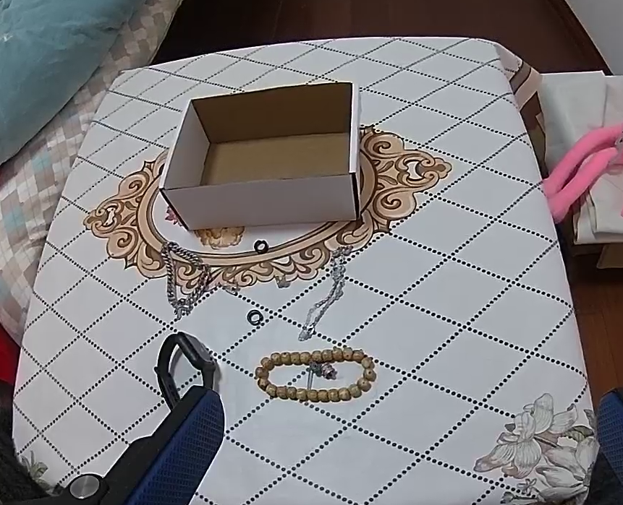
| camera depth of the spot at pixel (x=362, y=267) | 15.4 inches. |
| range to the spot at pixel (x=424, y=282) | 14.8 inches. |
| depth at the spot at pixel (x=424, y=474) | 11.8 inches. |
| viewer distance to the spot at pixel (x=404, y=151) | 17.6 inches. |
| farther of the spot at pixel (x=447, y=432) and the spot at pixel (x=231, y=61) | The spot at pixel (x=231, y=61). |
